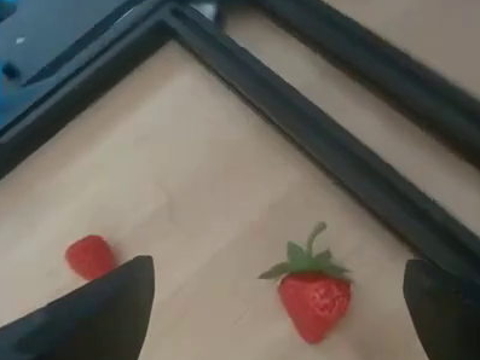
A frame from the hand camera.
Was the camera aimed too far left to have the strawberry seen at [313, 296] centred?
yes
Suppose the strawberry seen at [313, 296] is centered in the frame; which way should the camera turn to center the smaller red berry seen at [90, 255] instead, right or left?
left
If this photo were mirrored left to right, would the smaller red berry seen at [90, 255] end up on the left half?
no
